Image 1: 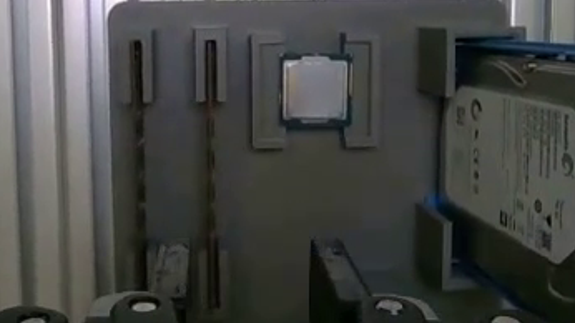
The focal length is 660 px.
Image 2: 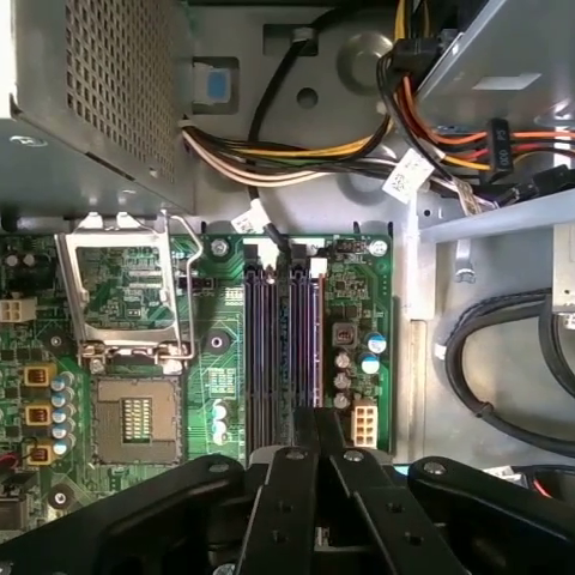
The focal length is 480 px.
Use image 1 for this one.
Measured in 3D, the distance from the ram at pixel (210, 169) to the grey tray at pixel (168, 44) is 6.8 cm.
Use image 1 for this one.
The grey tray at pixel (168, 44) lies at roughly 33.6 cm from the camera.
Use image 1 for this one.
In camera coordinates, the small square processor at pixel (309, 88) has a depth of 33.0 cm.
